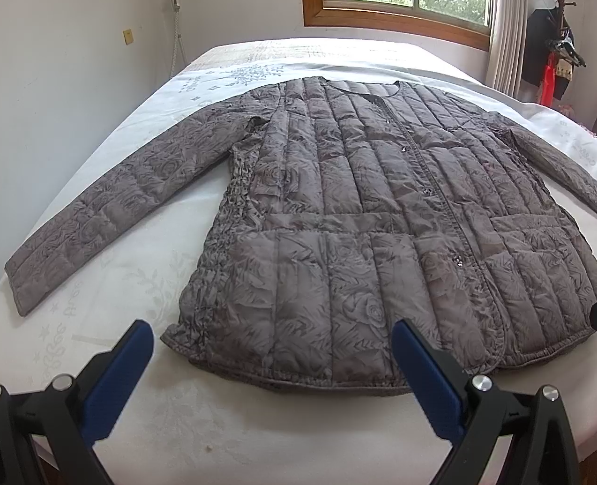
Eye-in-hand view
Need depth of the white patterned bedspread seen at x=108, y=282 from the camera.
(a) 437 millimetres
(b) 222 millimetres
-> b
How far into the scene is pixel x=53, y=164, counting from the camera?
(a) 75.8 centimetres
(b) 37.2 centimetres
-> a
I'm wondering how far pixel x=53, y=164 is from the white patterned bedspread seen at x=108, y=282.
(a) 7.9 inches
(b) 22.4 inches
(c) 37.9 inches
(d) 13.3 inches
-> c
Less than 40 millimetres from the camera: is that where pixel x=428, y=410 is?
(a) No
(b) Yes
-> a
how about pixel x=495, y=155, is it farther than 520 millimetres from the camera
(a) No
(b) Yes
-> a
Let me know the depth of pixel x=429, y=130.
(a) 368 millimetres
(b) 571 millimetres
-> a
